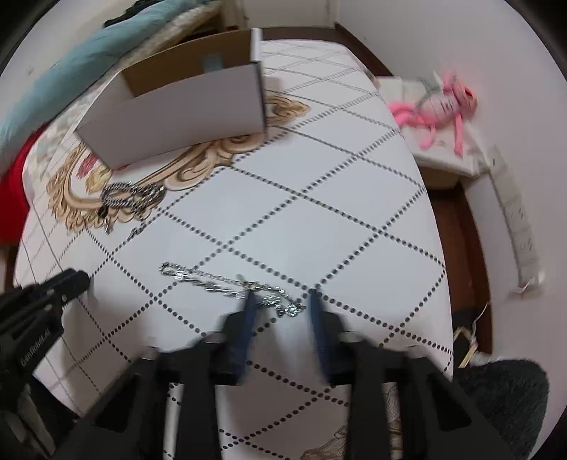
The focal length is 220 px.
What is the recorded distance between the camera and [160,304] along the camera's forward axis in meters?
0.127

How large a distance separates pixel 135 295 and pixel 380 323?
167mm

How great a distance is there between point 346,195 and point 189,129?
138 millimetres

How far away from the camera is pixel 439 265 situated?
12.7cm

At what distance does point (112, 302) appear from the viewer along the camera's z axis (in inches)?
5.00

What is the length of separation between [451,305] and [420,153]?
454mm

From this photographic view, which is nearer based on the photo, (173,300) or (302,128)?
(173,300)

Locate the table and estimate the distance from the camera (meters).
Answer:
(354, 219), 0.143 meters

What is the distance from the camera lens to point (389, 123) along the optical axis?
175 mm

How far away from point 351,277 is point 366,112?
166 millimetres

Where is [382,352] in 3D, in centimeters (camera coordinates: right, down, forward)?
(3.9, 4.3, 7.0)

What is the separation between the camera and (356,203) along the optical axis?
0.478 feet

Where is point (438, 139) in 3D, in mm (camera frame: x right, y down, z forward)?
(476, -309, 485)

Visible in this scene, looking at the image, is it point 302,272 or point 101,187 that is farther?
point 101,187

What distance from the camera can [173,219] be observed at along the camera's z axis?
0.148 metres

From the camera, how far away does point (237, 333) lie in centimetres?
8.2

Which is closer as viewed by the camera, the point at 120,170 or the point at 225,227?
the point at 225,227

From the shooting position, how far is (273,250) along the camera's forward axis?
0.137 meters
